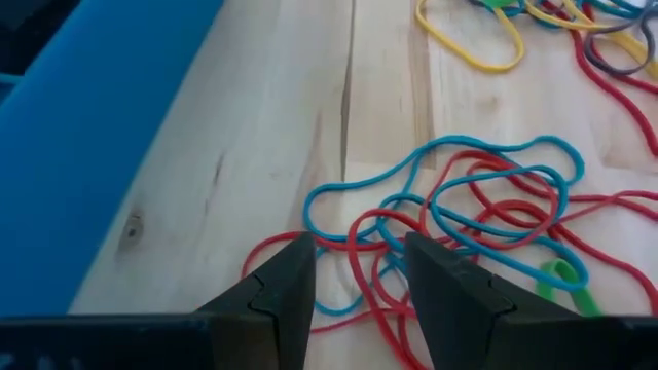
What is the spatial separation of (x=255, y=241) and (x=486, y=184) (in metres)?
0.11

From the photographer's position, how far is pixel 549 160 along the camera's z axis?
0.542 feet

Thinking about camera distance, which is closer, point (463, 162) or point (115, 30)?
point (115, 30)

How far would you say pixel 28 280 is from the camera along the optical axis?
99 millimetres

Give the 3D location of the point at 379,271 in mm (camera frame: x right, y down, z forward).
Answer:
(19, 34, 135)

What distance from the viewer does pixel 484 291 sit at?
6.6 cm

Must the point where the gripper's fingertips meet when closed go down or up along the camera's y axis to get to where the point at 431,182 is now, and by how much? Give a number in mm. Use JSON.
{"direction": "up", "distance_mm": 22}

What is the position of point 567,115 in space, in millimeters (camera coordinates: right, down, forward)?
(127, -39, 179)

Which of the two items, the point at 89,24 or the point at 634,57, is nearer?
the point at 89,24

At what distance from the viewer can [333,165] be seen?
15.4cm

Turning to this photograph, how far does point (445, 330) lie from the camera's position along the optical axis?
0.252 feet

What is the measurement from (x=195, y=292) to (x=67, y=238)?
0.05 metres

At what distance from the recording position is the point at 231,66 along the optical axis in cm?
17.2

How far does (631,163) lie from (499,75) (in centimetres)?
8.0

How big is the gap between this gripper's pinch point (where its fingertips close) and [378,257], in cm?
3.0

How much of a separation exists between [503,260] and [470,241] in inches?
0.59

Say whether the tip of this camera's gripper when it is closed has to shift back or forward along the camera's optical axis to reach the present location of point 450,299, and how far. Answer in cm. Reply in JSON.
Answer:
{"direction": "back", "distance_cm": 3.6}

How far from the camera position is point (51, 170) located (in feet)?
0.32

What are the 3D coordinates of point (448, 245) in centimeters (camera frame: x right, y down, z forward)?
(5.0, 2.4, 14.2)

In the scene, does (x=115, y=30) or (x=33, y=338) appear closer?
(x=33, y=338)

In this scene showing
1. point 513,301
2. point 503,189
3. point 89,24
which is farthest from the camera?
point 503,189

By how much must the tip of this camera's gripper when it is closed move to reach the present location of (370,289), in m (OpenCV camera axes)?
(0.005, 0.021, 0.022)

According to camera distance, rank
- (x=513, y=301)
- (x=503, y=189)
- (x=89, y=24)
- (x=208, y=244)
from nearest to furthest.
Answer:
(x=513, y=301)
(x=89, y=24)
(x=208, y=244)
(x=503, y=189)

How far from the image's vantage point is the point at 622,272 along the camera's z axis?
144mm

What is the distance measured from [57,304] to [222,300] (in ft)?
0.30

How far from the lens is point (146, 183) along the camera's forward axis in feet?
0.47

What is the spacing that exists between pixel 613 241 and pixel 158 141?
212mm
